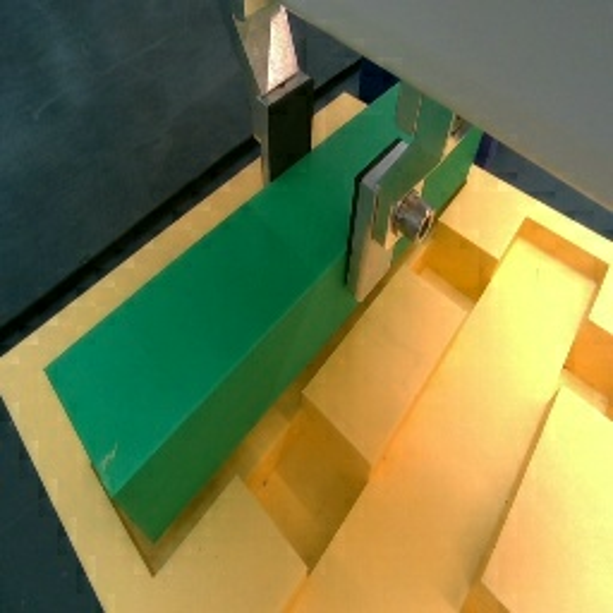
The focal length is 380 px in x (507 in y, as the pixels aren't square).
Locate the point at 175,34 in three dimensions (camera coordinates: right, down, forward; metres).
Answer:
(-0.093, -0.156, 0.281)

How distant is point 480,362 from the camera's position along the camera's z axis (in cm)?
16.0

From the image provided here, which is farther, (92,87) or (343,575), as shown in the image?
(92,87)

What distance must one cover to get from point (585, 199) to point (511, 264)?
0.508 ft

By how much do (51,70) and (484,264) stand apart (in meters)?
0.27

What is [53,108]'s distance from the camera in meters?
0.24

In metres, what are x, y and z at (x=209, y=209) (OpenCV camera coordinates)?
(-0.047, -0.039, 0.196)

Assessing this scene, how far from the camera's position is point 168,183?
10.89 inches

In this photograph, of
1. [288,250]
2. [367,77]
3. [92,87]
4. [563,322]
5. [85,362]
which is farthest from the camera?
[367,77]

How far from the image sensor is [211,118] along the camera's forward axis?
0.973 ft

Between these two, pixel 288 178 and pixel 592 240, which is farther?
pixel 592 240

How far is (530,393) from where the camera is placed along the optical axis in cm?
15.3

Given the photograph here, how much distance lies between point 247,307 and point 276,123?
0.05m

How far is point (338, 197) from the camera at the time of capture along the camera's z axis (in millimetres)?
140

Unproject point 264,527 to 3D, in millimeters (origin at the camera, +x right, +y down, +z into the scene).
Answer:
(-11, 52, 119)

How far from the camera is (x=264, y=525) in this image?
11.9 cm

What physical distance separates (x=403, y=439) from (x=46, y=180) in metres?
0.24

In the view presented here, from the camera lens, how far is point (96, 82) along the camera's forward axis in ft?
0.82

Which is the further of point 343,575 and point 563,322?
point 563,322

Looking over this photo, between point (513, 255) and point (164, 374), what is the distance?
0.576 ft

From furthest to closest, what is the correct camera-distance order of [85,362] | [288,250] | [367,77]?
[367,77], [288,250], [85,362]

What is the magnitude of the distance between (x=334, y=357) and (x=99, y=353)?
0.08 m

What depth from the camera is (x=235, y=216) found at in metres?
0.13
